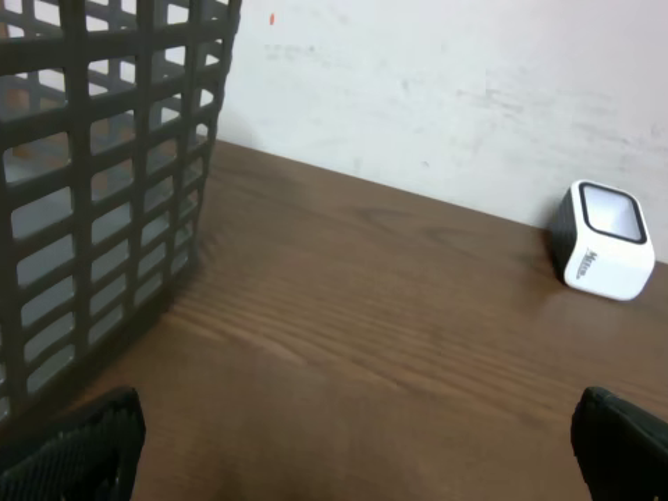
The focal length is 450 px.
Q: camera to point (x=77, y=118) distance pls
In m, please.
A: Its depth is about 0.171 meters.
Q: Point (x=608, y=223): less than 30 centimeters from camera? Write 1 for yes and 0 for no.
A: 0
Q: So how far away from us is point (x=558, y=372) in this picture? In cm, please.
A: Close to 36.9 centimeters.
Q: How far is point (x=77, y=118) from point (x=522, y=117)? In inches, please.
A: Around 19.9 inches.
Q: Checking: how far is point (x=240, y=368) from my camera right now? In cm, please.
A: Approximately 31.0 centimeters.
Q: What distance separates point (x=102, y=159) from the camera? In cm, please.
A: Somewhere near 19.3 centimeters.
